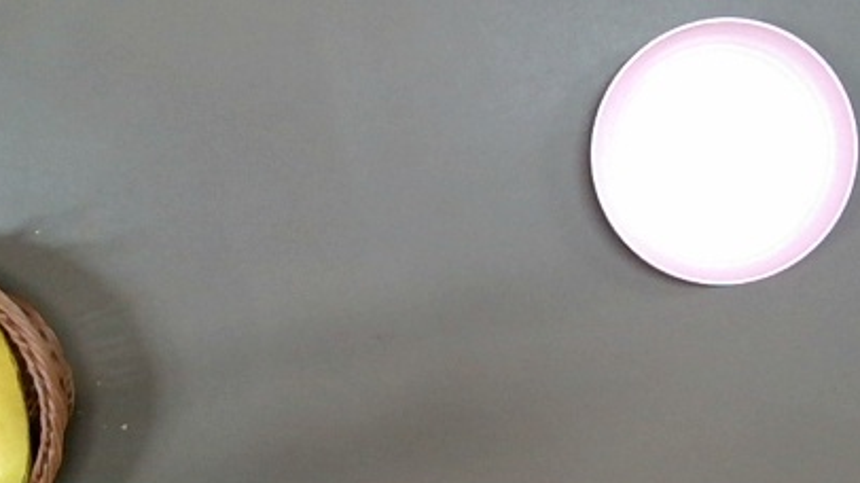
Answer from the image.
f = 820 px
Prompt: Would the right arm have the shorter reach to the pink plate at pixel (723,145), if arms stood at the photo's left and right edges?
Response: Yes.

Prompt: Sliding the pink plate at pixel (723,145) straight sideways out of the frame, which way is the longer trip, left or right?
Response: Left.

